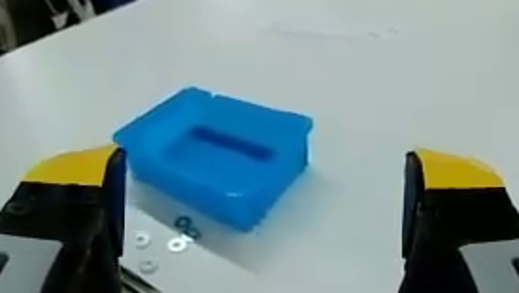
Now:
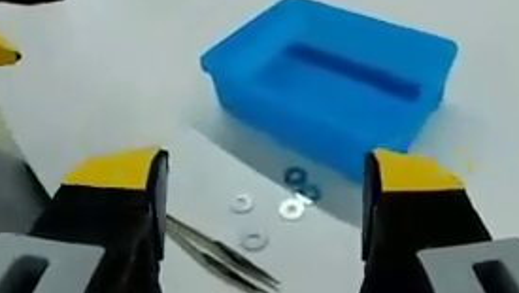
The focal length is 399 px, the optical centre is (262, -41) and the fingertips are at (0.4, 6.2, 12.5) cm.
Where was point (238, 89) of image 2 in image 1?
[145, 159]
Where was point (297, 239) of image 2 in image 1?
[181, 265]
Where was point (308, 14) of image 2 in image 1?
[203, 102]
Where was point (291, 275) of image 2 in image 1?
[175, 291]
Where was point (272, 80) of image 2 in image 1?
[174, 154]
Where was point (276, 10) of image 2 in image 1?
[177, 99]
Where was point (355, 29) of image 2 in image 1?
[237, 112]
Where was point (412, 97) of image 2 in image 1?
[269, 160]
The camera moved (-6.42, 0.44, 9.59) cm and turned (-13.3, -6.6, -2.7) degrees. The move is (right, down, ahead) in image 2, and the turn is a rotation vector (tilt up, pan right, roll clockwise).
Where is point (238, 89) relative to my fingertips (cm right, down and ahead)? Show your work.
In image 1: (145, 159)
Lens distortion: too large to triangulate
Estimated depth ≈ 28.0 cm
Right of the camera ≈ -1.7 cm
Down from the camera ≈ 9.4 cm
From the fingertips = (right, down, depth) - fingertips = (-1.7, 9.4, 28.0) - (0.4, 6.2, 12.5) = (-2.1, 3.2, 15.5) cm
Is that point where the fingertips would close? no
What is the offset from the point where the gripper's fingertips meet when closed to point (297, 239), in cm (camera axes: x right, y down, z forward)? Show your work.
In image 1: (181, 265)
Lens distortion: too large to triangulate
Estimated depth ≈ 20.1 cm
Right of the camera ≈ 2.1 cm
Down from the camera ≈ 17.1 cm
From the fingertips = (right, down, depth) - fingertips = (2.1, 17.1, 20.1) - (0.4, 6.2, 12.5) = (1.7, 10.9, 7.6) cm
Is that point where the fingertips would close? no
